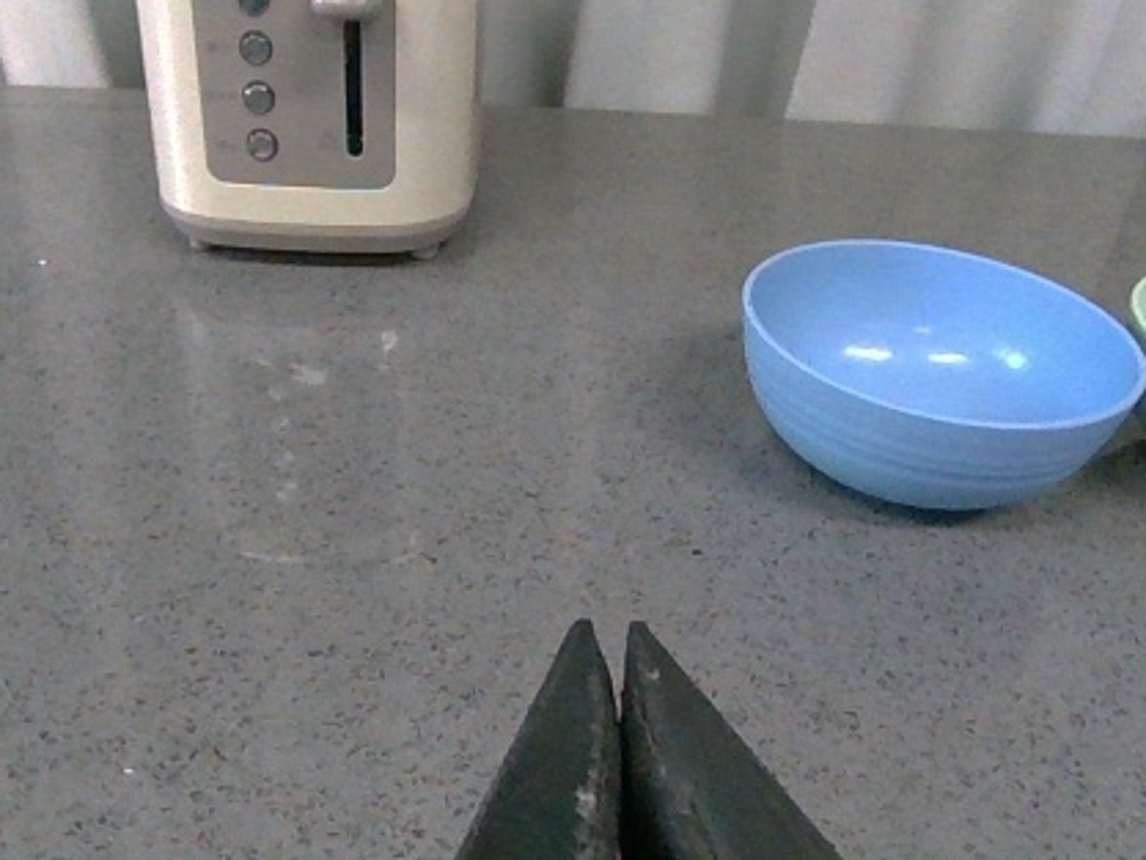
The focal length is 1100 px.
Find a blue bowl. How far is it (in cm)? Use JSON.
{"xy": [935, 375], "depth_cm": 42.3}
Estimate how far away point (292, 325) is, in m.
0.47
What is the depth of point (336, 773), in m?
0.27
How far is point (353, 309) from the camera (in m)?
0.49
